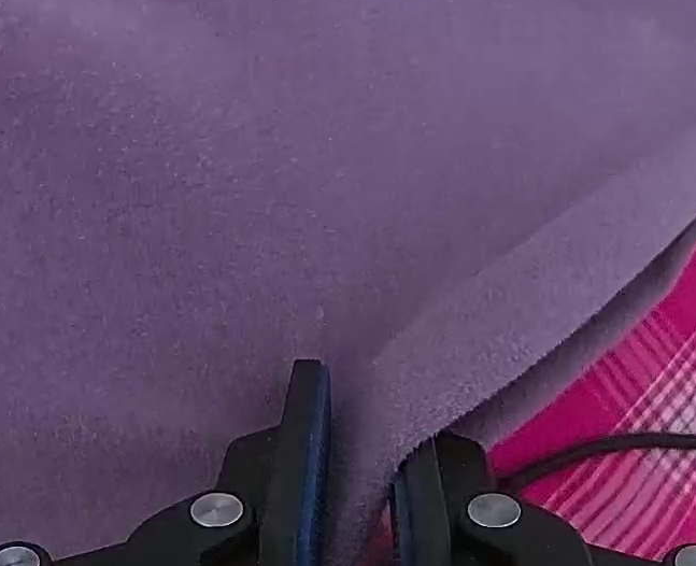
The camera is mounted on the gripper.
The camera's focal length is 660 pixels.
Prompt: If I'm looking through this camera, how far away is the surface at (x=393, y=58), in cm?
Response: 15.8 centimeters

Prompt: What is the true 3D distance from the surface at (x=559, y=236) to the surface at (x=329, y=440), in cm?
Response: 7.6 centimeters

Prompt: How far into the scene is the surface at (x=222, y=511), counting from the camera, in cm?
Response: 7.9 centimeters

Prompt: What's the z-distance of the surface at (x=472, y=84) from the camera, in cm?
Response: 16.4 centimeters

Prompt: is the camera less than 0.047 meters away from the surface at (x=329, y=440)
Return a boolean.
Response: False

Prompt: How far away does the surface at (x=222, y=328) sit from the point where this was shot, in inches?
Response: 4.9 inches

